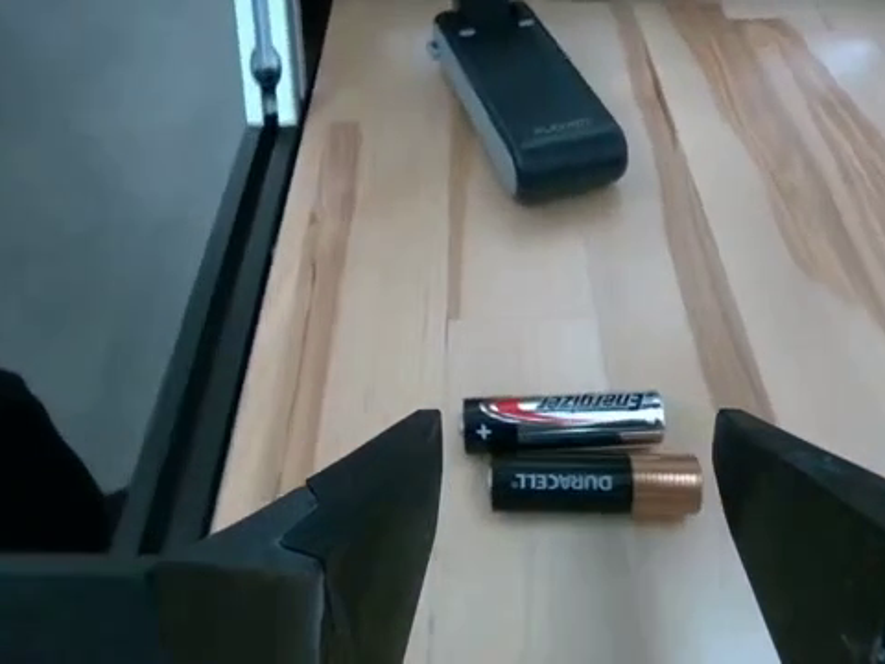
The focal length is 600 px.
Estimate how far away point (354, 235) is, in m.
0.199
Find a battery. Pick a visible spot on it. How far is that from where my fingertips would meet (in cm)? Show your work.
Where the fingertips would meet: at (576, 437), depth ≈ 10.9 cm
Battery: at (589, 421), depth ≈ 14.6 cm
Ahead = object depth - fingertip depth = 14.6 - 10.9 = 3.7 cm
Right of the fingertips ≈ 0.7 cm
Down from the fingertips ≈ 0.2 cm
Straight-line distance = sqrt(ahead^2 + right^2 + down^2) = sqrt(3.7^2 + 0.7^2 + 0.2^2) = 3.8 cm
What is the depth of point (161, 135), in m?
0.233
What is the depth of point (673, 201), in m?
0.211
